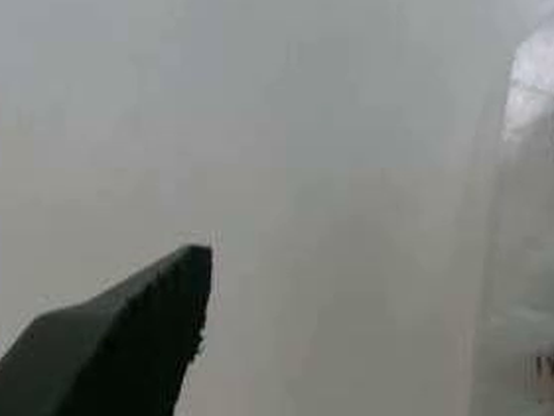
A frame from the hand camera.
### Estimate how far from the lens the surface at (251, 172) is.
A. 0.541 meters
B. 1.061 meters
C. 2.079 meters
A.

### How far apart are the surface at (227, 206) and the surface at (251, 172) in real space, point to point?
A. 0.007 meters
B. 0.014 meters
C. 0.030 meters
C.

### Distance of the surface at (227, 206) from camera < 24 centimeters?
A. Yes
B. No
B.

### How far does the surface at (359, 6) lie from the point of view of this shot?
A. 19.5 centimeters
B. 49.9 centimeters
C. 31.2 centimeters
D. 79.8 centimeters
B.

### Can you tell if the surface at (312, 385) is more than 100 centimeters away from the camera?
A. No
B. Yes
A.

